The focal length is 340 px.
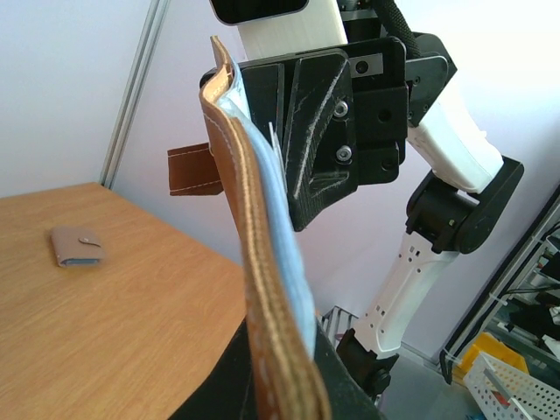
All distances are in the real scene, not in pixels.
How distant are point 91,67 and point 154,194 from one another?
1.137ft

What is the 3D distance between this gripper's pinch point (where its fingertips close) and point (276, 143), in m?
0.063

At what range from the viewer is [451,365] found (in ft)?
2.658

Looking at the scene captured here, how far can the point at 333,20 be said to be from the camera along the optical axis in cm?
15.6

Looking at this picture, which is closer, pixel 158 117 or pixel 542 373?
pixel 158 117

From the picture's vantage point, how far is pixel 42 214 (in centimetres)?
71.4

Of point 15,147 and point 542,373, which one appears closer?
point 15,147

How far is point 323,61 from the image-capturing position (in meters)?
0.142

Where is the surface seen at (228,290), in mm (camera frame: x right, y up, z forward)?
(-108, -184, 763)

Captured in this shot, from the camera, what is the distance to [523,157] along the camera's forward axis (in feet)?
2.335

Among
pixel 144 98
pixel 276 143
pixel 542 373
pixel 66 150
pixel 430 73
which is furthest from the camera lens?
pixel 542 373

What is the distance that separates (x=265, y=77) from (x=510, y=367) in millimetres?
928

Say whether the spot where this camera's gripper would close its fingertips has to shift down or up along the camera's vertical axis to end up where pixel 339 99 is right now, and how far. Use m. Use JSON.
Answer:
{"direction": "up", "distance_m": 0.078}

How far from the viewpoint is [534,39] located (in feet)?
2.179

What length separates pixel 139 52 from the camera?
2.824ft

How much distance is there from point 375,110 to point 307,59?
0.043m

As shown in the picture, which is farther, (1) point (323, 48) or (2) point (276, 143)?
(1) point (323, 48)

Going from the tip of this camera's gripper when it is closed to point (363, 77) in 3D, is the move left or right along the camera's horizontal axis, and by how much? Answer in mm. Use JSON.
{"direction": "right", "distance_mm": 40}

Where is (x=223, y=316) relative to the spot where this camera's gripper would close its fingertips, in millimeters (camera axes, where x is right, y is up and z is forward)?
(-107, -182, 583)

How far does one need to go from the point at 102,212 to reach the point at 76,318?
14.19 inches

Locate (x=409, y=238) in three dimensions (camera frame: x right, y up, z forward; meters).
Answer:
(0.184, -0.043, 0.473)

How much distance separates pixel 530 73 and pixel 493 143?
145 millimetres

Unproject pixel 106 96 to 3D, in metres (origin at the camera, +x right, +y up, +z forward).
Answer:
(-0.424, 0.275, 0.842)

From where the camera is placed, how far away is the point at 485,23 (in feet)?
2.222

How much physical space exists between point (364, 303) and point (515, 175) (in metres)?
0.558

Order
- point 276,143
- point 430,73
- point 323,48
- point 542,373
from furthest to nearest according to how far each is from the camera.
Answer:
point 542,373
point 430,73
point 323,48
point 276,143

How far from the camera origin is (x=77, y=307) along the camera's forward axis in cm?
54.0
